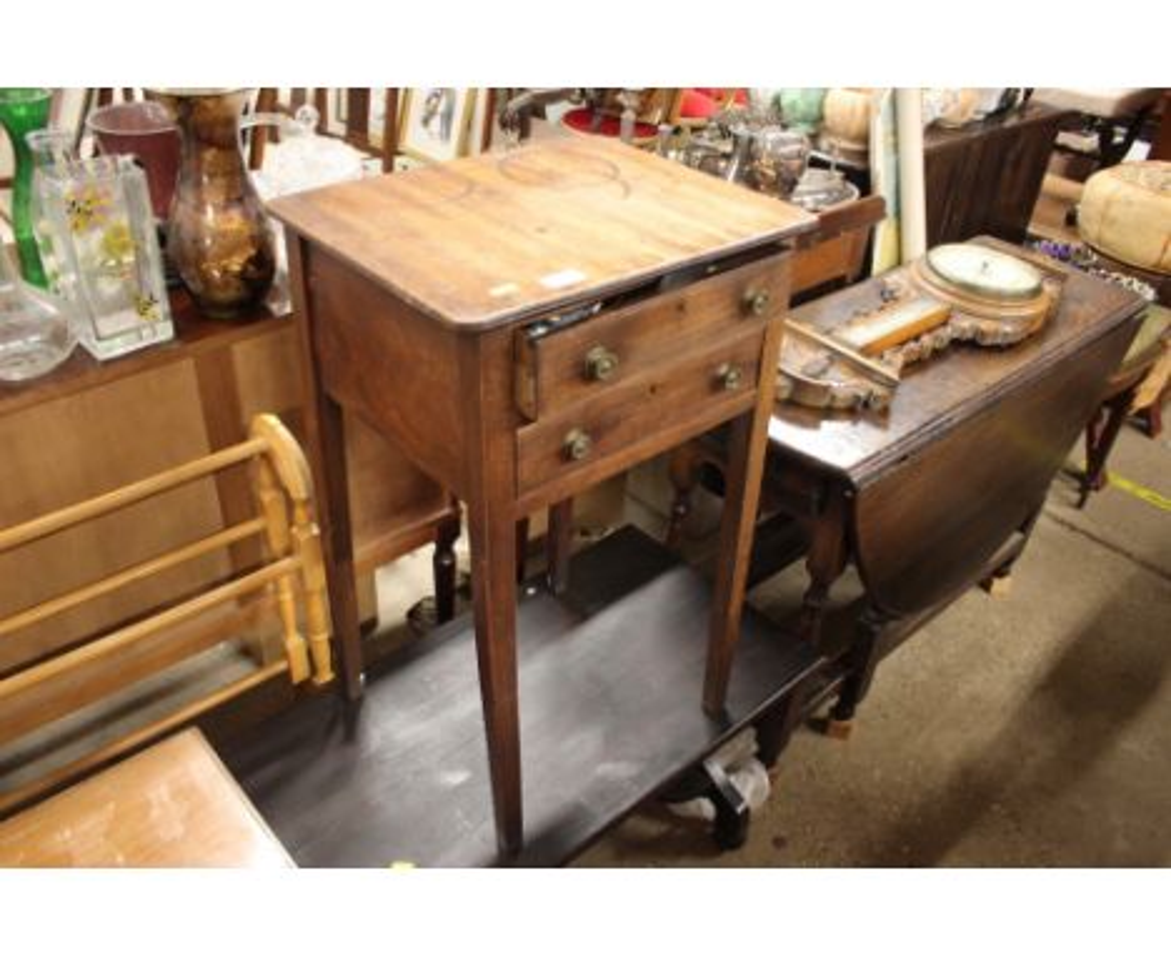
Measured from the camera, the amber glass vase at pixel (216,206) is 185cm away.
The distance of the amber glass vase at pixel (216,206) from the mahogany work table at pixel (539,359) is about 59cm.
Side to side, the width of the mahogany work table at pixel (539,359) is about 54cm.
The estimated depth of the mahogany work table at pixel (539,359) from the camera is 149cm.
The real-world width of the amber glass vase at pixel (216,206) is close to 11cm.
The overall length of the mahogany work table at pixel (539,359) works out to 79cm.
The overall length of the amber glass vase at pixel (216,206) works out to 29cm.
